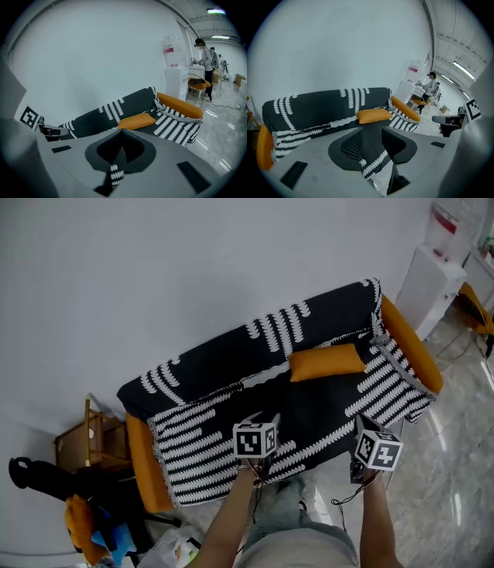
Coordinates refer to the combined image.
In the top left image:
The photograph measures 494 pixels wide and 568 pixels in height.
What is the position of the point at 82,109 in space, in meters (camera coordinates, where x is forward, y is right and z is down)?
(0.603, -0.487, 0.114)

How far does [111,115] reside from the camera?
25.15 inches

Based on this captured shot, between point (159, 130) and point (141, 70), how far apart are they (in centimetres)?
68.1

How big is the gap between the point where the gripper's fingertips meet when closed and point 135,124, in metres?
0.443

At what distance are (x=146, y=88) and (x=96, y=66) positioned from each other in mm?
643

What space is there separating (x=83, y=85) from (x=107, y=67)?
1.004ft

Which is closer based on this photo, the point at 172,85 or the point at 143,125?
the point at 143,125

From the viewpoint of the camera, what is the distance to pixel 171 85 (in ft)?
2.445

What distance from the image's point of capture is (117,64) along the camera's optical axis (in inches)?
22.14

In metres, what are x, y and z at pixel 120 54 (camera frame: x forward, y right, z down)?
(0.531, -0.030, -0.485)

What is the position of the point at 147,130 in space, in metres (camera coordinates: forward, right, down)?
(0.491, 0.229, 0.293)

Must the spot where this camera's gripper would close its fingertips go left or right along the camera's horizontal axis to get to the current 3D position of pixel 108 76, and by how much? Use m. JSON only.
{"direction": "left", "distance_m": 0.149}

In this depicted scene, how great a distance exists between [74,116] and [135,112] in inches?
30.62

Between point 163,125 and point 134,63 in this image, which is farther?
point 134,63

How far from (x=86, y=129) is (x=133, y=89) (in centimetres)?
76.2

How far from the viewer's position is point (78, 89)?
1.726 feet

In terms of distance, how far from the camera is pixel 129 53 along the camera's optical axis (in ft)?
1.800

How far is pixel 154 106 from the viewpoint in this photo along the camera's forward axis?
73.6 centimetres

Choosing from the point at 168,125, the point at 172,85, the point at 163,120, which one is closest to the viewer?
the point at 168,125

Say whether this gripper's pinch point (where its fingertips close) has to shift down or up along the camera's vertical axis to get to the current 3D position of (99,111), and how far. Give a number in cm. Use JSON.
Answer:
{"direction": "down", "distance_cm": 8.1}

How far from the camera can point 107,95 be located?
64.8cm

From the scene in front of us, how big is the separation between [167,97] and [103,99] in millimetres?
764

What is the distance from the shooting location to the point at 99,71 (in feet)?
1.767

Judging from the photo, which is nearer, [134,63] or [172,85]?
[134,63]

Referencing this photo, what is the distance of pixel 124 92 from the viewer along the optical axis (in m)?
0.695

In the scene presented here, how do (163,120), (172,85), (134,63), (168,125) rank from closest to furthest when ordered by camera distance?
(168,125)
(163,120)
(134,63)
(172,85)

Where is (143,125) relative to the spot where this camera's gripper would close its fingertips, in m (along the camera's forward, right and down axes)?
(0.383, 0.192, 0.176)
